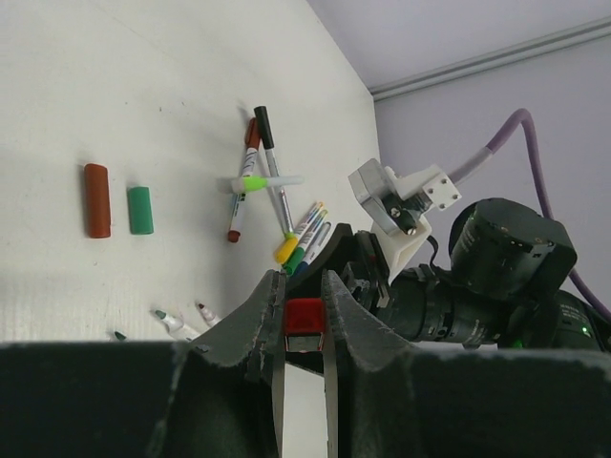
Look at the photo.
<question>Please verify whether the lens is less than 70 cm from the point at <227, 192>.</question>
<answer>yes</answer>
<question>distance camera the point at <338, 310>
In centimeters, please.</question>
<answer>9.8 cm</answer>
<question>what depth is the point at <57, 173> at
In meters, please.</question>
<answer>0.200 m</answer>
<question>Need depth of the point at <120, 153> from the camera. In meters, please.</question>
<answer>0.238 m</answer>
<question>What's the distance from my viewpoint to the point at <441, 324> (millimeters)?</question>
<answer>281 mm</answer>
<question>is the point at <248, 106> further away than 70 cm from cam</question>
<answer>no</answer>
